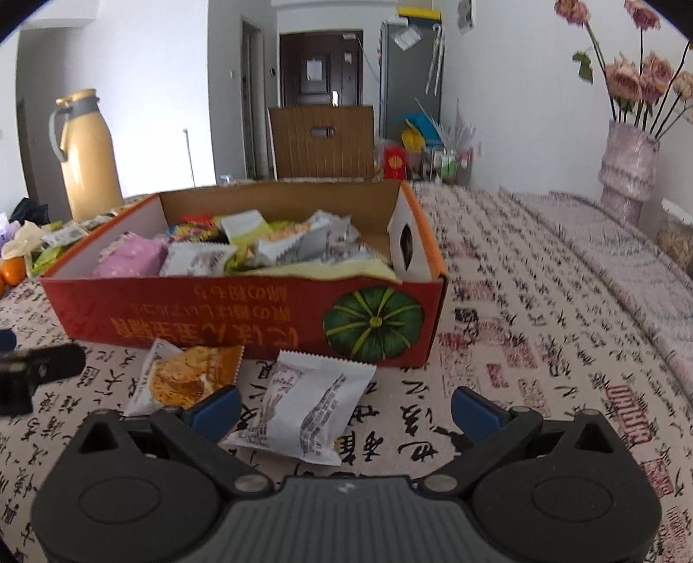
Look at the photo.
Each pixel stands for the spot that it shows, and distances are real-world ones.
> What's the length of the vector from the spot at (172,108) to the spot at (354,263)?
My estimate is 296.3 centimeters.
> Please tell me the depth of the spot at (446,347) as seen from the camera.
The depth is 22.6 centimeters.
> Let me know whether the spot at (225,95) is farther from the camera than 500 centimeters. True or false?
False.
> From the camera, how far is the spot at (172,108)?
204.6 centimeters or so.
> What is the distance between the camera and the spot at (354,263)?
Maybe 17.3 centimeters.
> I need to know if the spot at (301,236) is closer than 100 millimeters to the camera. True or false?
False.
